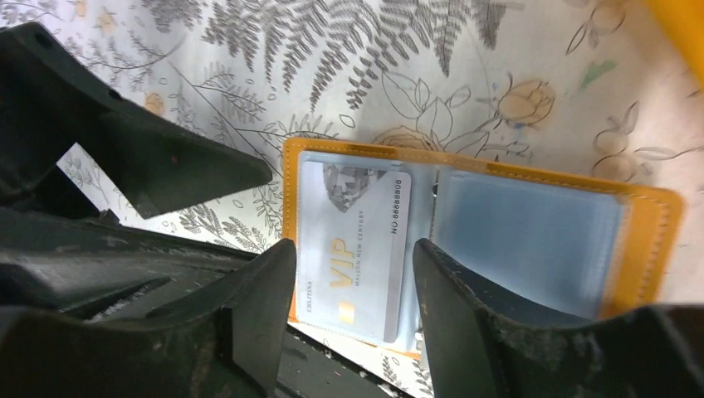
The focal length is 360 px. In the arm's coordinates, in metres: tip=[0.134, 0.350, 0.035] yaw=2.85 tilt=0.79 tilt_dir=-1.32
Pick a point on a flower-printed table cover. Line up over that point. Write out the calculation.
Flower-printed table cover: pixel (541, 83)
Spot straight below the gripper: (372, 235)
Offset right in the image ~ 0.063 m
Offset up in the image ~ 0.064 m
Image right, in the arm's axes = (cos(yaw), sin(yaw)) = (cos(2.85), sin(2.85)) = (-0.958, 0.287)
Image up, in the arm's axes = (-sin(yaw), cos(yaw)) = (-0.287, -0.958)
Move = offset right * image right + offset up * image up = 0.063 * (-0.958, 0.287) + 0.064 * (-0.287, -0.958) = (-0.079, -0.043) m
Target = tip + move = (0.134, 0.350) + (-0.079, -0.043) = (0.055, 0.307) m
Length of the move = sqrt((-0.079)**2 + (-0.043)**2) = 0.090 m
Already lined up (within 0.02 m)? 0.090 >= 0.02, so no
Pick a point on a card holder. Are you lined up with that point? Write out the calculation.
Card holder: pixel (563, 235)
Spot straight below the gripper: (372, 235)
Offset right in the image ~ 0.076 m
Offset up in the image ~ 0.008 m
Image right, in the arm's axes = (cos(yaw), sin(yaw)) = (cos(2.85), sin(2.85)) = (-0.958, 0.287)
Image up, in the arm's axes = (-sin(yaw), cos(yaw)) = (-0.287, -0.958)
Move = offset right * image right + offset up * image up = 0.076 * (-0.958, 0.287) + 0.008 * (-0.287, -0.958) = (-0.075, 0.014) m
Target = tip + move = (0.134, 0.350) + (-0.075, 0.014) = (0.059, 0.364) m
Length of the move = sqrt((-0.075)**2 + 0.014**2) = 0.076 m
Lined up (within 0.02 m)? 0.076 >= 0.02, so no
